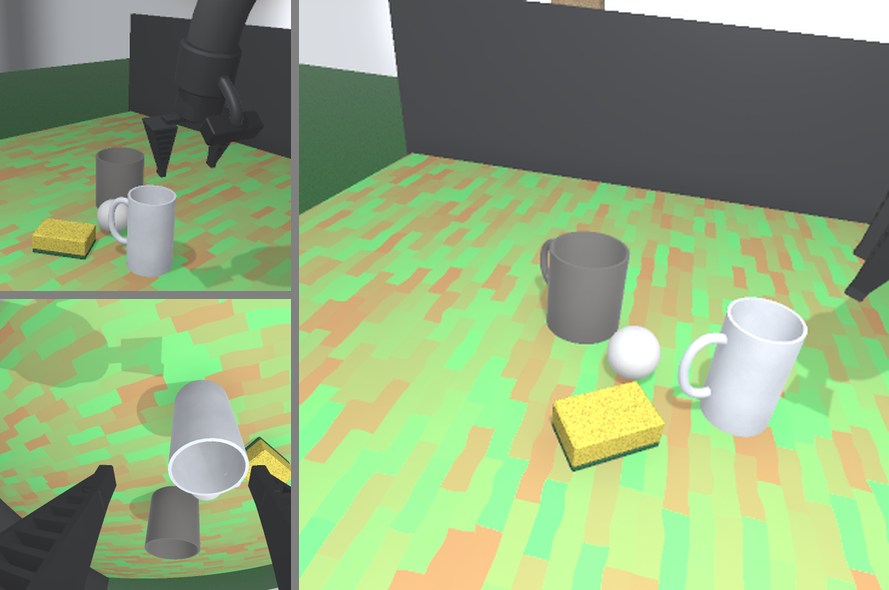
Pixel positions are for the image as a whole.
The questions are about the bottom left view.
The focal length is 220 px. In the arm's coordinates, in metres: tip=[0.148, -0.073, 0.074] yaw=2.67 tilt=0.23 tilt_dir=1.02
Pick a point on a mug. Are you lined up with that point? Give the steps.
Mug: pixel (203, 424)
Going straight down, the gripper lands at: (185, 365)
Error right in the image ≈ 0.016 m
Error up in the image ≈ -0.019 m
Image right, in the arm's axes = (cos(yaw), sin(yaw)) = (cos(2.67), sin(2.67)) = (-0.891, 0.454)
Image up, in the arm's axes = (-sin(yaw), cos(yaw)) = (-0.454, -0.891)
Move = error right × image right + error up × image up = 0.016 × (-0.891, 0.454) + (-0.019) × (-0.454, -0.891) = (-0.006, 0.024) m
Target = tip + move = (0.148, -0.073) + (-0.006, 0.024) = (0.142, -0.049) m
Length of the move = √((-0.006)² + 0.024²) = 0.025 m
Lined up (within 0.02 m)? 0.025 ≥ 0.02, so no
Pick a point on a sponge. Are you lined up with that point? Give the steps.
Sponge: pixel (269, 458)
Going straight down, the gripper lands at: (185, 365)
Error right in the image ≈ 0.118 m
Error up in the image ≈ -0.115 m
Image right, in the arm's axes = (cos(yaw), sin(yaw)) = (cos(2.67), sin(2.67)) = (-0.891, 0.454)
Image up, in the arm's axes = (-sin(yaw), cos(yaw)) = (-0.454, -0.891)
Move = error right × image right + error up × image up = 0.118 × (-0.891, 0.454) + (-0.115) × (-0.454, -0.891) = (-0.053, 0.156) m
Target = tip + move = (0.148, -0.073) + (-0.053, 0.156) = (0.095, 0.083) m
Length of the move = √((-0.053)² + 0.156²) = 0.165 m
Lined up (within 0.02 m)? 0.165 ≥ 0.02, so no
